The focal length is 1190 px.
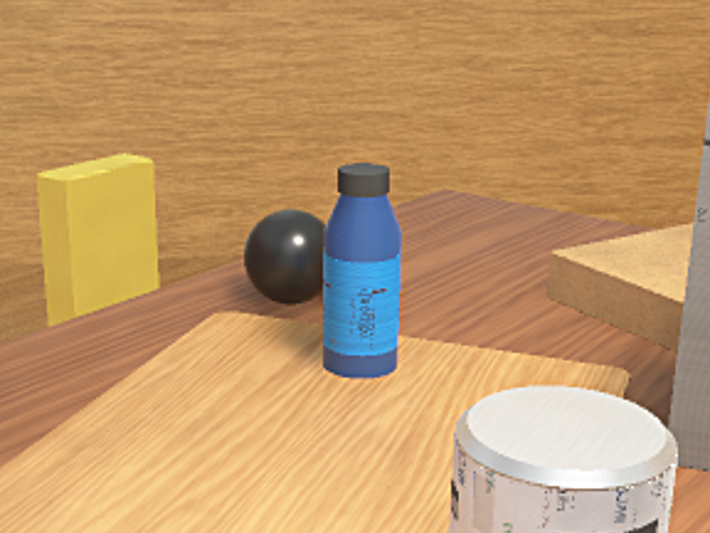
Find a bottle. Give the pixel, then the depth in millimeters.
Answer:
(361, 275), 692 millimeters

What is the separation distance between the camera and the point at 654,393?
0.706 metres

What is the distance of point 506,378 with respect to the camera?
717mm

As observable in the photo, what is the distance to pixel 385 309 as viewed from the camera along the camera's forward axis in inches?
27.72

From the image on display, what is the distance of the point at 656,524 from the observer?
1.265ft

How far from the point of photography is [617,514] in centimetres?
37.3

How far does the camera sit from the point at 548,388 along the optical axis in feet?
1.413

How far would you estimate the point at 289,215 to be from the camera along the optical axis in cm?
81.9
